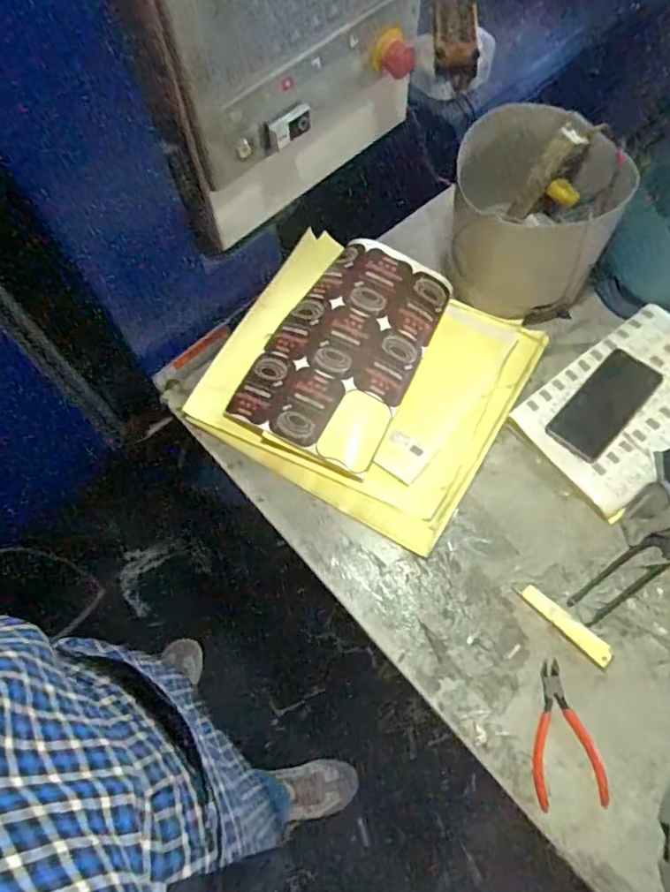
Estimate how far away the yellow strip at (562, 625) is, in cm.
70.7
